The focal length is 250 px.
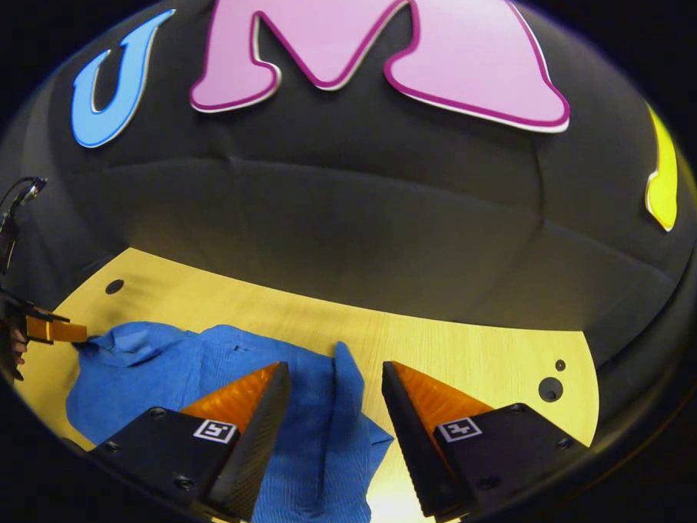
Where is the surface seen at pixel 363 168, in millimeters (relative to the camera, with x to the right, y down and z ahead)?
(14, -97, 210)

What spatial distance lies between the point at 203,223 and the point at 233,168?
0.123 m

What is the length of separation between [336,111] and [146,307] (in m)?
0.451

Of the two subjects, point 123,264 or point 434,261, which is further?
point 123,264

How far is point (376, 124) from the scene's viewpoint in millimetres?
177

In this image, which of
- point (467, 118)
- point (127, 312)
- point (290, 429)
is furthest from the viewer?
point (127, 312)

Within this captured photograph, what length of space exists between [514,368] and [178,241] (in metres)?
0.597

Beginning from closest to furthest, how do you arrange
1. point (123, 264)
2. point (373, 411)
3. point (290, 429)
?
point (290, 429), point (373, 411), point (123, 264)

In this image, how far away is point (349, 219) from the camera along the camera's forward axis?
10.06 inches

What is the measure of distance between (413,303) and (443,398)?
0.799 feet

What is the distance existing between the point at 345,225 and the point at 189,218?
0.239 meters

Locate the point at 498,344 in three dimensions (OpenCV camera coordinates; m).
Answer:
(0.235, 0.145, 0.311)

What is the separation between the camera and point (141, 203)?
303 millimetres

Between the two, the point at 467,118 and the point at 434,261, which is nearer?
the point at 467,118

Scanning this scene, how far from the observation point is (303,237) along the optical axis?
0.288 m

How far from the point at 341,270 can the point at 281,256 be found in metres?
0.084

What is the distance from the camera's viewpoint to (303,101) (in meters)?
0.171

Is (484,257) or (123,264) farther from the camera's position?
(123,264)

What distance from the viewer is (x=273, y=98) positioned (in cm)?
17.1

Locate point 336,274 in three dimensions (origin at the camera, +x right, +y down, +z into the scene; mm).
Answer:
(-16, 20, 324)

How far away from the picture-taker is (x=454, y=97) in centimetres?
13.9

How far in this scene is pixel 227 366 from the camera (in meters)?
0.250

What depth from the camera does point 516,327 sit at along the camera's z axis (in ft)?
1.076
